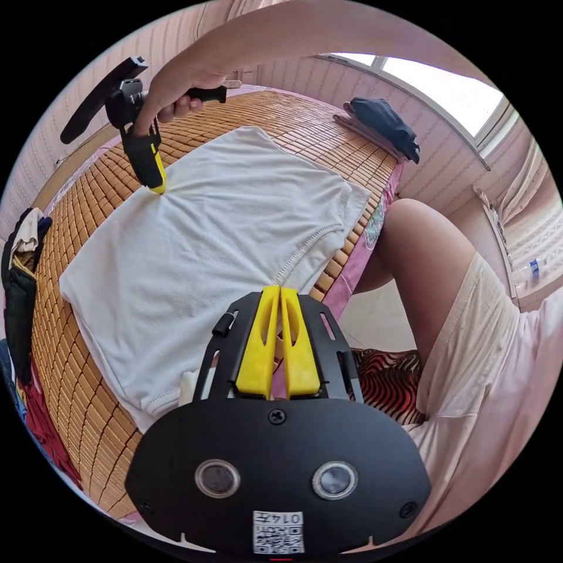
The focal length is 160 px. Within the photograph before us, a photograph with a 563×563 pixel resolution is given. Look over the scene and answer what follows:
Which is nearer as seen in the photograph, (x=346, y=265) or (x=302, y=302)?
(x=302, y=302)

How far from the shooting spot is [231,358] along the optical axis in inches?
2.74

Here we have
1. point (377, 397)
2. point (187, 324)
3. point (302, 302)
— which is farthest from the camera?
point (377, 397)

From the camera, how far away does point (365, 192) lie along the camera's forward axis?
275mm

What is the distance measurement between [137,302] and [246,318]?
0.17 m

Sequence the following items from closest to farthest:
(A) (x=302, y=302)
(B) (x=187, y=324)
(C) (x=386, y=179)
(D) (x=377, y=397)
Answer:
1. (A) (x=302, y=302)
2. (B) (x=187, y=324)
3. (D) (x=377, y=397)
4. (C) (x=386, y=179)

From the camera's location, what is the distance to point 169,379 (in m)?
0.14

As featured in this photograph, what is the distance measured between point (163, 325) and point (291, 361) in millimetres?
161

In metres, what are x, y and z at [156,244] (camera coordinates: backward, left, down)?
(-0.180, 0.172, -0.058)

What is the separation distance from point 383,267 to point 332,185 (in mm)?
239

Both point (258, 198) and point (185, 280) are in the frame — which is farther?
point (258, 198)

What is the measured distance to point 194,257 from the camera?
18.6 cm

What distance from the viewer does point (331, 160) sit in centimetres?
31.6

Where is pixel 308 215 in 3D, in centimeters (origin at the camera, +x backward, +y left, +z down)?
(-23.7, -3.8, -11.0)

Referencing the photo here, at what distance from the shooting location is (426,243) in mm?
233

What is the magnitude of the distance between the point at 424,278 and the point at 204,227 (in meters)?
0.37

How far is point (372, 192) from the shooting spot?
0.30 m

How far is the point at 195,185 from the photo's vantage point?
0.22 m

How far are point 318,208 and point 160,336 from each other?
284mm

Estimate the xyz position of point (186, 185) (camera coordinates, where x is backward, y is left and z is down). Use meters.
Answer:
(-0.215, 0.161, -0.170)

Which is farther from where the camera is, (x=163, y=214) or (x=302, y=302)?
(x=163, y=214)

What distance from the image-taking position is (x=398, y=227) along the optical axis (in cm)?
29.2

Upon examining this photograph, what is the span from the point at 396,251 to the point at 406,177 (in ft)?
4.61
